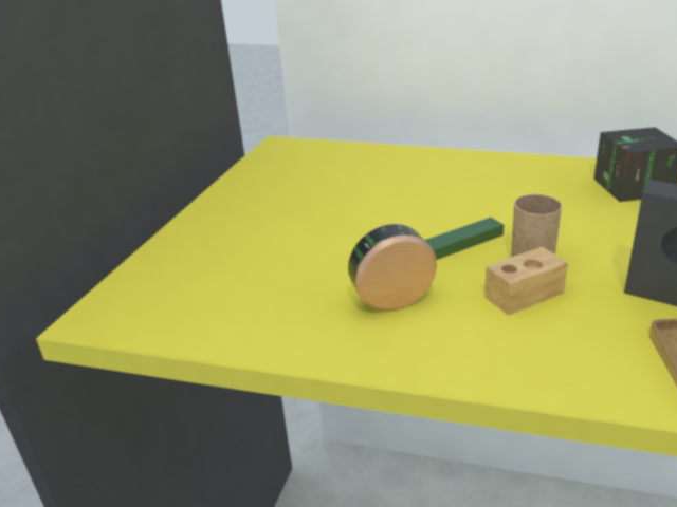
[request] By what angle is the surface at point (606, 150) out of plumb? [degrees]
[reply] 0 degrees
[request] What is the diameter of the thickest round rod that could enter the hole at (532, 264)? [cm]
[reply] 2.0 cm
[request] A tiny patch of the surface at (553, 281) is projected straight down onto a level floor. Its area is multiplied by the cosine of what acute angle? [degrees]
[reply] 90 degrees
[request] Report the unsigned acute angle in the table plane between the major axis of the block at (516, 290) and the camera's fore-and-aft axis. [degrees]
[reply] 66 degrees
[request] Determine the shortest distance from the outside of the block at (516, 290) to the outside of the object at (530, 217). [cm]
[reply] 0.6 cm
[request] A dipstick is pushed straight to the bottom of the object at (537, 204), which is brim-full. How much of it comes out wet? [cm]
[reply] 6.9 cm
